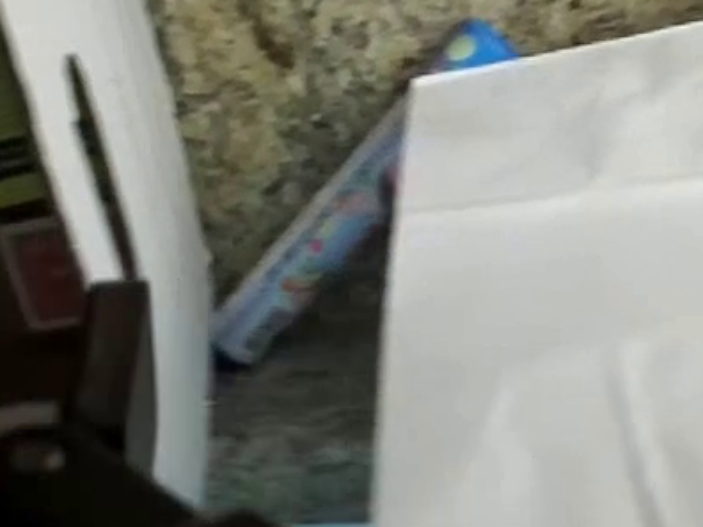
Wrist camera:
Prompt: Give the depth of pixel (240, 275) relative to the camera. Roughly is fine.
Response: 0.72 meters

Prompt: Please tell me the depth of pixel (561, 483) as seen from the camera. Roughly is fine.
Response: 0.36 meters

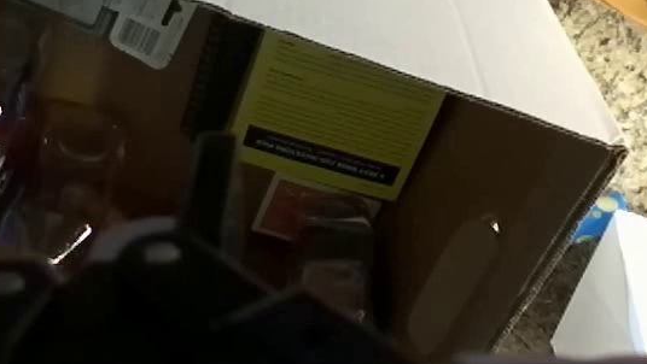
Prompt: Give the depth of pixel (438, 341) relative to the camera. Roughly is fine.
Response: 0.55 meters

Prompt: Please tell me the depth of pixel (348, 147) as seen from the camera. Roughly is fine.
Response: 0.67 meters

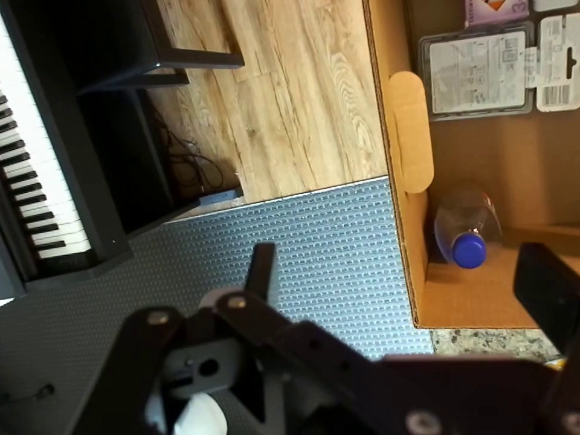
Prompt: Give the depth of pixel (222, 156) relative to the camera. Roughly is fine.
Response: 1.65 meters

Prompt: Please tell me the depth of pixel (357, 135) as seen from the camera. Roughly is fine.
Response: 1.46 meters

